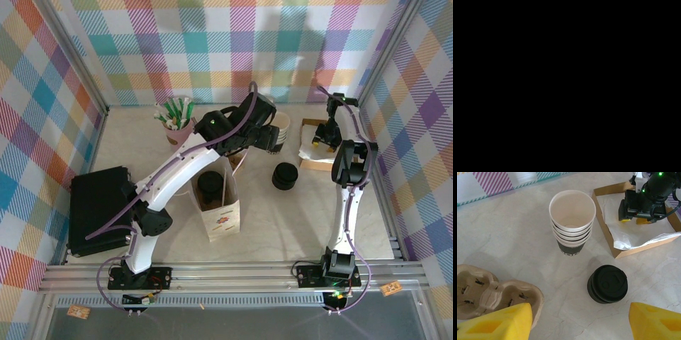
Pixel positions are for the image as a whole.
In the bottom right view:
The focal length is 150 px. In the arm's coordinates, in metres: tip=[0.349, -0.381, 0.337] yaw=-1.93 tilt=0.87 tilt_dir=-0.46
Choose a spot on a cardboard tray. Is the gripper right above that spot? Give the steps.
Cardboard tray: pixel (603, 223)
Spot straight below the gripper: (565, 317)
Gap right in the picture ≈ 0.103 m
Gap up in the picture ≈ 0.257 m
Picture right, in the arm's axes = (cos(yaw), sin(yaw)) = (cos(-1.93), sin(-1.93)) = (-0.352, -0.936)
Picture up, in the arm's axes = (-sin(yaw), cos(yaw)) = (0.936, -0.352)
Move = gap right * picture right + gap up * picture up = 0.103 * (-0.352, -0.936) + 0.257 * (0.936, -0.352) = (0.204, -0.187) m
New position = tip + move = (0.349, -0.381) + (0.204, -0.187) = (0.553, -0.568) m
Distance to move = sqrt(0.204^2 + (-0.187)^2) = 0.277 m
Lined up (within 0.02 m)? 0.277 >= 0.02, so no
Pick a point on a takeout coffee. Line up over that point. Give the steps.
Takeout coffee: pixel (608, 284)
Spot straight below the gripper: (565, 317)
Gap right in the picture ≈ 0.093 m
Gap up in the picture ≈ 0.069 m
Picture right, in the arm's axes = (cos(yaw), sin(yaw)) = (cos(-1.93), sin(-1.93)) = (-0.352, -0.936)
Picture up, in the arm's axes = (-sin(yaw), cos(yaw)) = (0.936, -0.352)
Move = gap right * picture right + gap up * picture up = 0.093 * (-0.352, -0.936) + 0.069 * (0.936, -0.352) = (0.032, -0.111) m
New position = tip + move = (0.349, -0.381) + (0.032, -0.111) = (0.381, -0.492) m
Distance to move = sqrt(0.032^2 + (-0.111)^2) = 0.116 m
Lined up before the move (within 0.02 m)? 0.116 >= 0.02, so no
